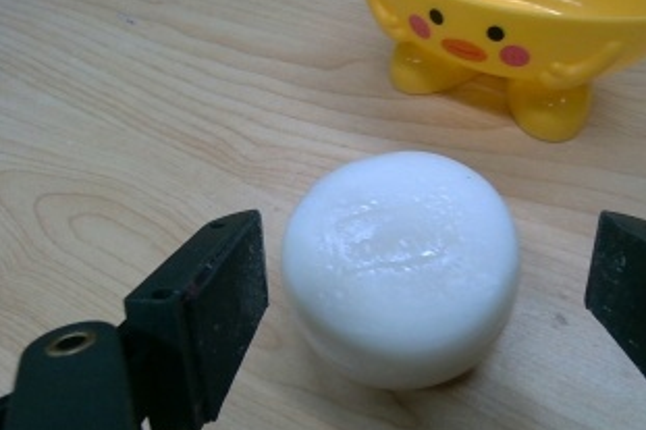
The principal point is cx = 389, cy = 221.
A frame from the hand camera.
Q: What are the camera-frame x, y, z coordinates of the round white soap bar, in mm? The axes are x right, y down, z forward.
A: (3, 7, 116)
